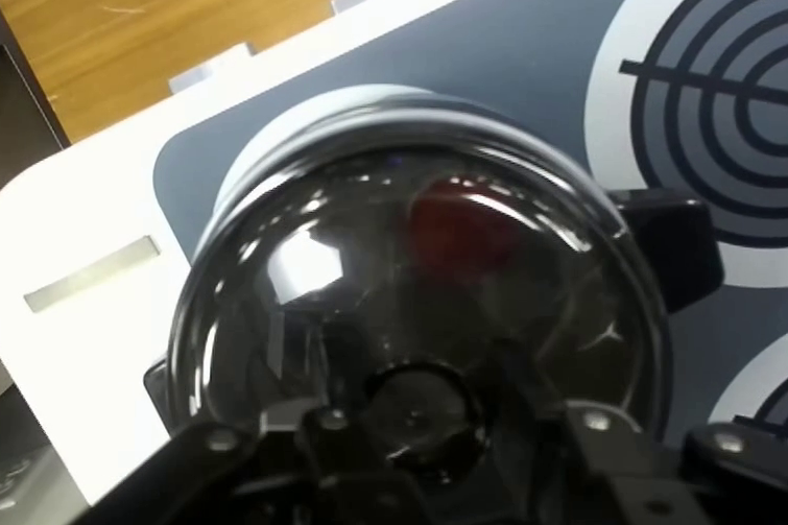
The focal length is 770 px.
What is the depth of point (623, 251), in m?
0.175
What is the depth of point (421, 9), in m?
0.231
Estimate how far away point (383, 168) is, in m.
0.177
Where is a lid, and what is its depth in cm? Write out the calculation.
Pixel: (422, 293)
Opposite edges: (202, 245), (664, 320)
Size in the image = sqrt((664 - 202)^2 + (320 - 245)^2) = 468 px
Real size: about 11.0 cm
Distance from the camera = focal length * real size / size in the image = 770 * 11.0 / 468 = 18.1 cm
